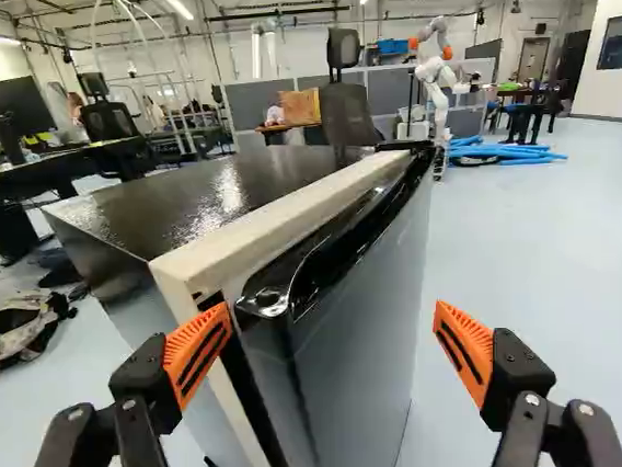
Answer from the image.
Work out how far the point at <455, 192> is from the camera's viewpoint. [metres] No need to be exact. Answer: 2.5 m.
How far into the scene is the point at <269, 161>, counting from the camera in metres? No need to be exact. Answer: 0.5 m.
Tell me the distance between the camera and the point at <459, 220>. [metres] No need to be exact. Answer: 1.9 m.
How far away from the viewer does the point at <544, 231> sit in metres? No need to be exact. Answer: 1.6 m.
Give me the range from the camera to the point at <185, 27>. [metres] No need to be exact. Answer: 6.3 m.
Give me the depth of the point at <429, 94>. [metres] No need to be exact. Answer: 2.8 m.
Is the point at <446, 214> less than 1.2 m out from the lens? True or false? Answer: False.
